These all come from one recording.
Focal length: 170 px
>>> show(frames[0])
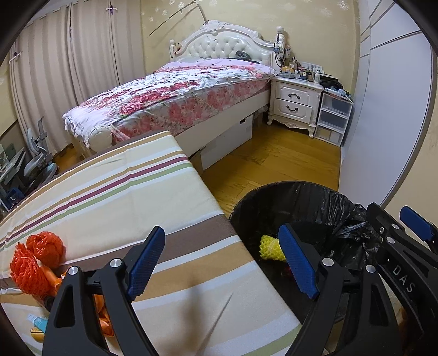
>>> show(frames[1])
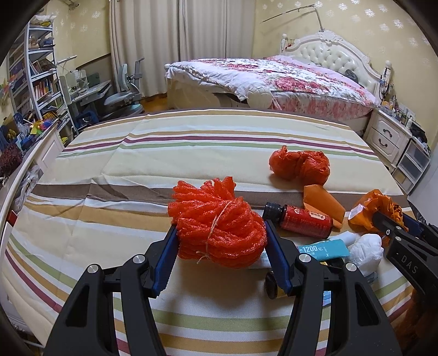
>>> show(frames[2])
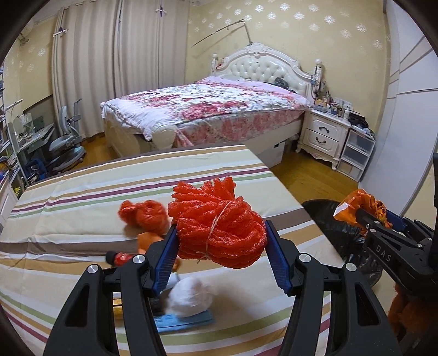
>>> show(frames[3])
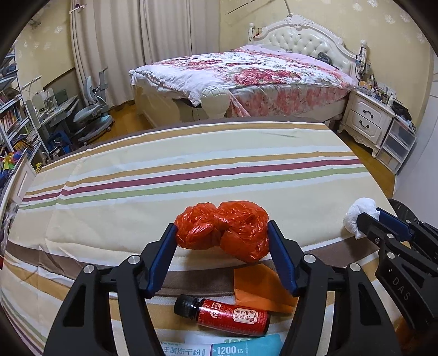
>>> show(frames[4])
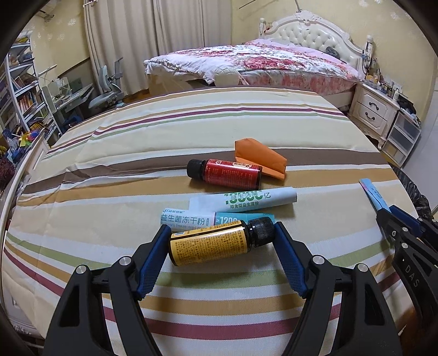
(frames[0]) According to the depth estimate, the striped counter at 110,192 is 214 mm from the camera.
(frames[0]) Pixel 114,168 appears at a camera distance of 256 mm.
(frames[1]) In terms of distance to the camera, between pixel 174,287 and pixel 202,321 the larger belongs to pixel 174,287.
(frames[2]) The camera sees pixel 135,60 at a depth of 1932 mm.
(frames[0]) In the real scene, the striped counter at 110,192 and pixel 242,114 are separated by 1225 mm, point to point.
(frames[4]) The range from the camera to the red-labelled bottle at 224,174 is 150 mm.
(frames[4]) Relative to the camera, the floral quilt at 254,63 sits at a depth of 600 mm.
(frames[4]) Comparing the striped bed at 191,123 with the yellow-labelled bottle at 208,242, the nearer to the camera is the yellow-labelled bottle.
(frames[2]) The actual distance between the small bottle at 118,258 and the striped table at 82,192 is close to 227 mm.
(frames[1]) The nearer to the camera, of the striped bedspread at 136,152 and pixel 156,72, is the striped bedspread at 136,152.
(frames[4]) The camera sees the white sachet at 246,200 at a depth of 138 mm.
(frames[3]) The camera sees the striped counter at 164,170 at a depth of 223 mm.
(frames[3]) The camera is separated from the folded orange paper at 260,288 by 111 mm.
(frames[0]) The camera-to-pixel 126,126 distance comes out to 541 mm.
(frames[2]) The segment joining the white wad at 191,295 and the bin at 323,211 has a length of 403 mm.
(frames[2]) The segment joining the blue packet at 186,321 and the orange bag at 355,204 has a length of 237 mm.
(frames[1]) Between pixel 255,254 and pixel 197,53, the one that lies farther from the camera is pixel 197,53.
